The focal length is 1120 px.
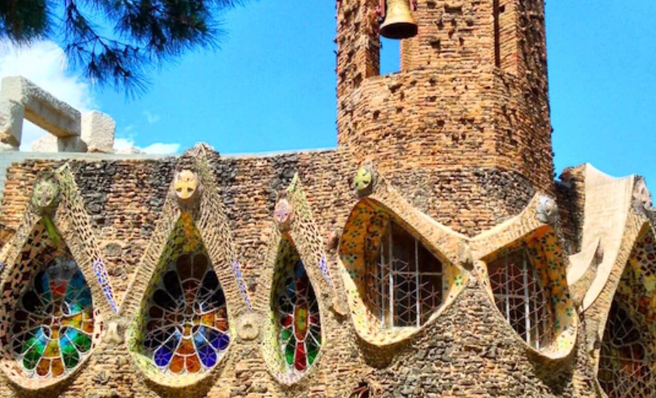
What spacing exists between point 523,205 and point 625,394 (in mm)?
2522

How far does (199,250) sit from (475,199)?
298 cm

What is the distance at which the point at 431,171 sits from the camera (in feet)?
33.8

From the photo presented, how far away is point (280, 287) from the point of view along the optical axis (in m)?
11.1

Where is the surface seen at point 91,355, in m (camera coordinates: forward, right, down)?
(10.95, -2.29, 1.51)

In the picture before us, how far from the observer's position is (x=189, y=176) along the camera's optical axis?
11.3 metres

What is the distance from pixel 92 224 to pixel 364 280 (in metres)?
3.03

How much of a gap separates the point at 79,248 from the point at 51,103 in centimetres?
406

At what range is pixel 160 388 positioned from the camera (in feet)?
35.6

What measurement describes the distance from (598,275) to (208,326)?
4.00 m

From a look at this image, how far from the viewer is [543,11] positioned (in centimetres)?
1170

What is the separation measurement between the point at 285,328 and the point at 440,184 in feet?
7.00

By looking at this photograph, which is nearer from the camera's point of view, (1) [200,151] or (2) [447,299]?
(2) [447,299]

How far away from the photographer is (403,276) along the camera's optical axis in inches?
403

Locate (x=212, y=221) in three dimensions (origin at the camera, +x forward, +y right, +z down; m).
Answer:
(11.25, -1.16, 0.22)

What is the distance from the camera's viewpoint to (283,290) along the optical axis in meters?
11.1

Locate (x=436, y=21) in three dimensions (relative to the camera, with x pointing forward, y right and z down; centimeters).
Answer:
(1074, 106, -172)

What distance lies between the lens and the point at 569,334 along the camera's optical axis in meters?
10.1

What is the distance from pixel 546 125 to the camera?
11255mm
